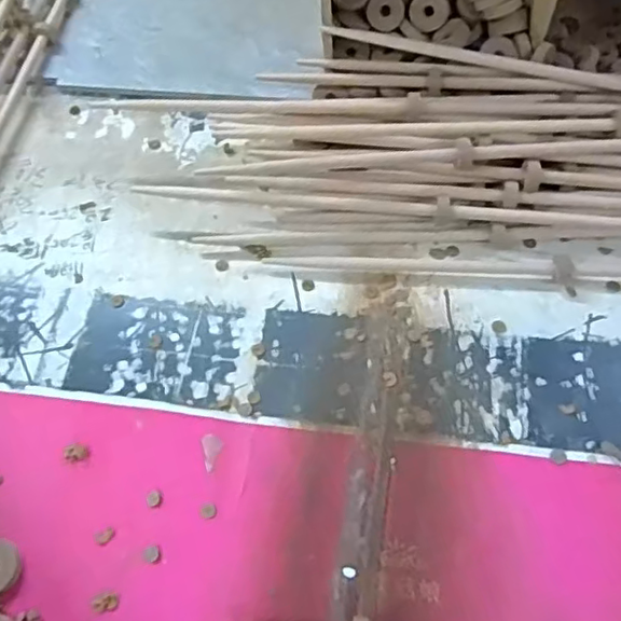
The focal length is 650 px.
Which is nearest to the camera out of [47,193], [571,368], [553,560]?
[553,560]

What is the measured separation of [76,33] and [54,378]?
1.252 feet

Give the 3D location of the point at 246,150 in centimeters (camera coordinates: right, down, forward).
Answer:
(-6.0, -15.0, 60.0)

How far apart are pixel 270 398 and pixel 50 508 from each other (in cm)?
17.2

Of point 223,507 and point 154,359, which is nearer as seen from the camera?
point 223,507

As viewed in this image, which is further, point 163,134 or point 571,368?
point 163,134

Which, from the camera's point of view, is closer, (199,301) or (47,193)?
(199,301)

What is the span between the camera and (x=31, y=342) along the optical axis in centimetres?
53.3

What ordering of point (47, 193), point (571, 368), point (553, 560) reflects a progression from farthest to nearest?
point (47, 193)
point (571, 368)
point (553, 560)

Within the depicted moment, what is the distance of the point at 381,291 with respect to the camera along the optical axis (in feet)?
1.753

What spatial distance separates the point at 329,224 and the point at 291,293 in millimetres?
72

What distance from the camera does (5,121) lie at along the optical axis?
2.083 feet

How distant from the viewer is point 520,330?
51.1 centimetres

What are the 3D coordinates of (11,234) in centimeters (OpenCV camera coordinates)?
(-26.8, -6.9, 58.1)

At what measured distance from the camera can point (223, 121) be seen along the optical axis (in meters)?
0.611

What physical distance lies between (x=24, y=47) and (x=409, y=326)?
48.6 centimetres

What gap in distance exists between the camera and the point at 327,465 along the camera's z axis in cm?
47.6

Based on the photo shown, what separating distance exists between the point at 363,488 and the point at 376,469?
0.016 meters

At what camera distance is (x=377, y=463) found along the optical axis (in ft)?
1.551

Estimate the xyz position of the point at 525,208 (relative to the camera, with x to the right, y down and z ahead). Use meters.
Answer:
(0.174, -0.084, 0.527)

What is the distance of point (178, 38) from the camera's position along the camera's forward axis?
663 mm

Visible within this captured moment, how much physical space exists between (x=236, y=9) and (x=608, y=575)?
23.95 inches

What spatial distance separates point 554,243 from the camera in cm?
54.3
